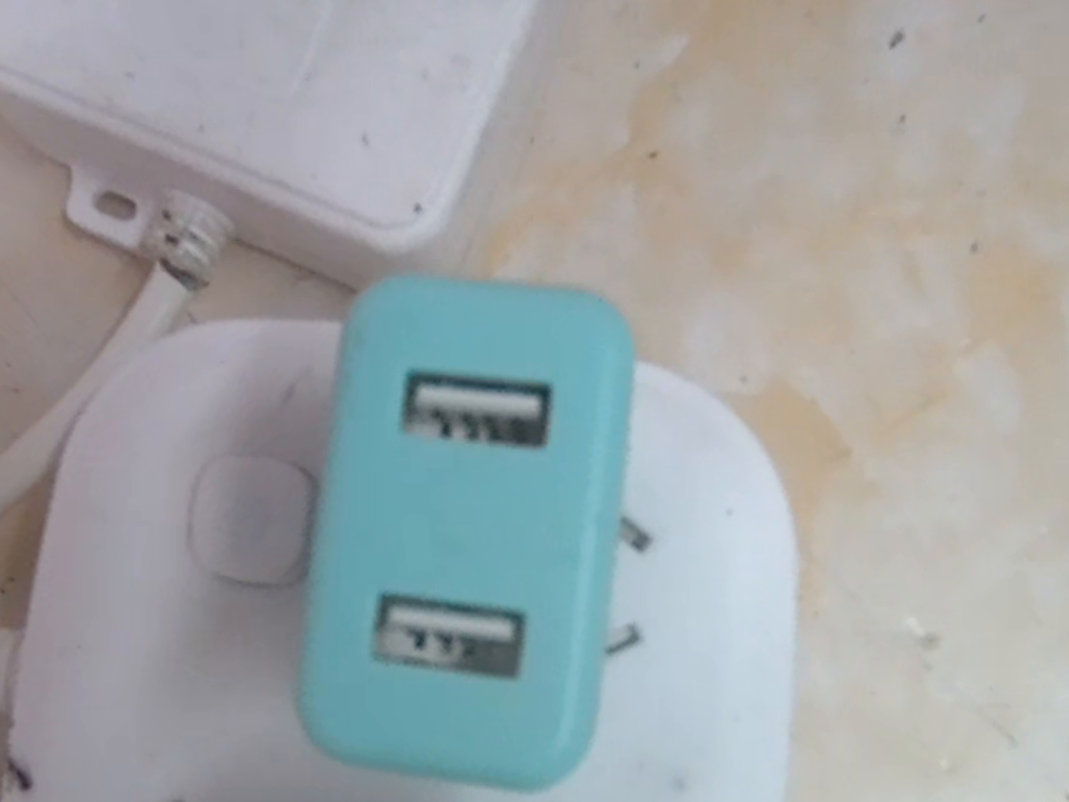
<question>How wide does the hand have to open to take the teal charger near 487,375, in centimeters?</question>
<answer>2.5</answer>
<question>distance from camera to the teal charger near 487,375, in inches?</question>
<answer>3.7</answer>
